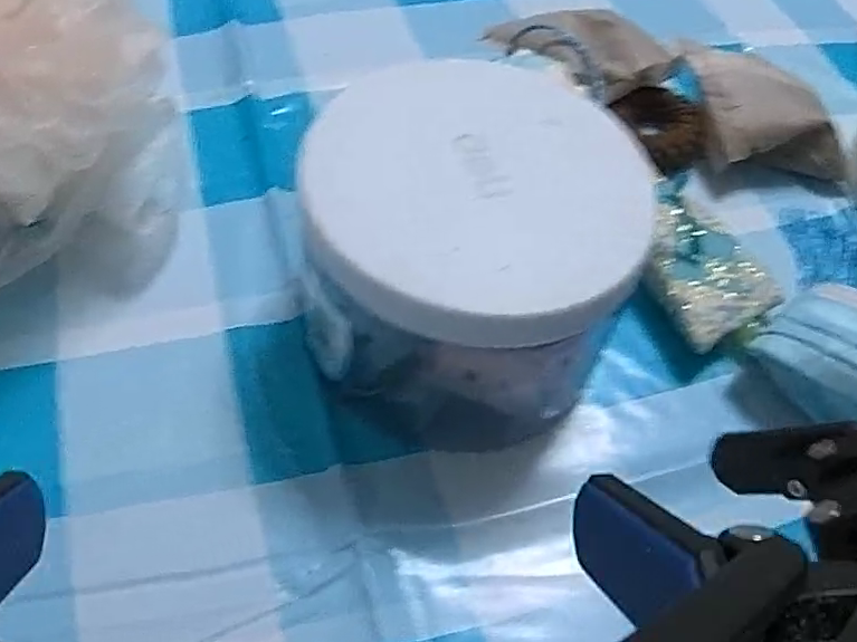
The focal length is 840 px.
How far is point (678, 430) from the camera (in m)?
0.24
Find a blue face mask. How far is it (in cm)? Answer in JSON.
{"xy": [836, 353], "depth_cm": 22.1}
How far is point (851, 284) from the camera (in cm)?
27.4
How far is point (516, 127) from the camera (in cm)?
22.5
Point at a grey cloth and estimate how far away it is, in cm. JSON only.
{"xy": [768, 116], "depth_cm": 29.4}
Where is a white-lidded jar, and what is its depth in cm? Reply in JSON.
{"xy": [476, 212], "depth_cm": 20.5}
